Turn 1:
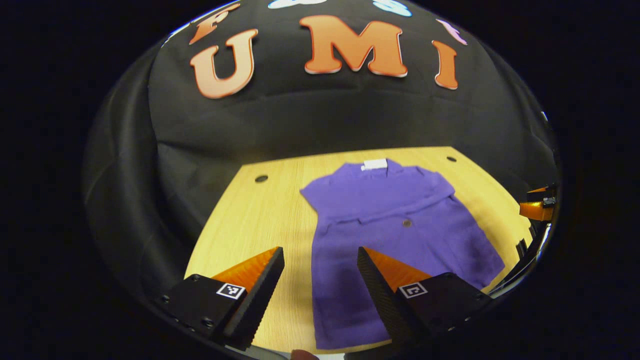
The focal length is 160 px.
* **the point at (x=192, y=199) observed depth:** 0.67m.
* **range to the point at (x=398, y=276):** 0.08m.
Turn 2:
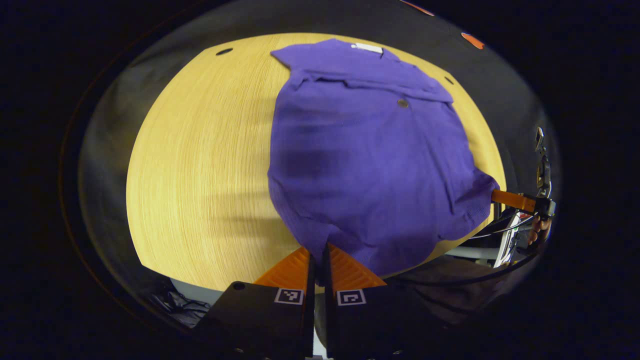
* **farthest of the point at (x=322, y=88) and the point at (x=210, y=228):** The point at (x=322, y=88).
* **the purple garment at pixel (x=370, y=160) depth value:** 0.21m.
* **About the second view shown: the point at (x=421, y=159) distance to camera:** 0.22m.
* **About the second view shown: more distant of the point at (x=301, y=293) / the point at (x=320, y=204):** The point at (x=320, y=204).
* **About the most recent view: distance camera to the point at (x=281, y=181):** 0.19m.
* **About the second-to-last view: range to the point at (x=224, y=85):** 0.43m.
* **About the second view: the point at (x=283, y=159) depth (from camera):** 0.20m.
